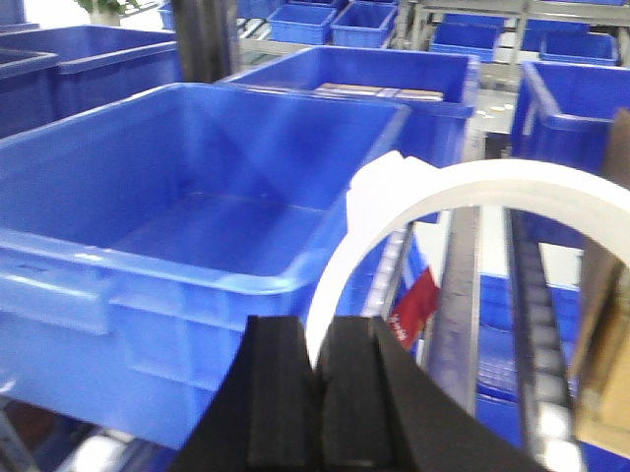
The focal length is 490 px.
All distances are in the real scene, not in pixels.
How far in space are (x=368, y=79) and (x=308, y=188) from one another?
1.542ft

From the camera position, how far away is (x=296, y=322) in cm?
11.0

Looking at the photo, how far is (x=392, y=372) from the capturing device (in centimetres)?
9.0

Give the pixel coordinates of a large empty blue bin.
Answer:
[196,265]

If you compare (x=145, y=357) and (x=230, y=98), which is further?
(x=230, y=98)

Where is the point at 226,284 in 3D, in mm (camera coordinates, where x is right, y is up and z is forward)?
(-44, -32, 242)

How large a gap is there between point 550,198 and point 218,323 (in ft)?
0.614

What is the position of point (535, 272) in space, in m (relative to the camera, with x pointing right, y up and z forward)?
(0.265, -0.063, 0.587)

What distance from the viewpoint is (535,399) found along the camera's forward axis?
0.420 metres

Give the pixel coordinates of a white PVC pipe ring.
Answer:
(472, 186)

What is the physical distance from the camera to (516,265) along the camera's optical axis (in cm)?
60.8

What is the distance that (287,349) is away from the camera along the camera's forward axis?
100 millimetres

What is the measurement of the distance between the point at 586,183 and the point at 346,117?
50.6 cm

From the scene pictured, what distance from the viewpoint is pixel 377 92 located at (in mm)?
985

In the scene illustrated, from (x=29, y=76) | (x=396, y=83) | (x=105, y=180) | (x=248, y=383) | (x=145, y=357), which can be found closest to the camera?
(x=248, y=383)

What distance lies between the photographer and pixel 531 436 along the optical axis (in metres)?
0.391

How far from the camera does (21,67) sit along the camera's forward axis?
653 mm

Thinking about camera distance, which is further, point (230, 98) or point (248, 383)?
point (230, 98)

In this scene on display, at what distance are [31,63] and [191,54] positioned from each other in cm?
32.0
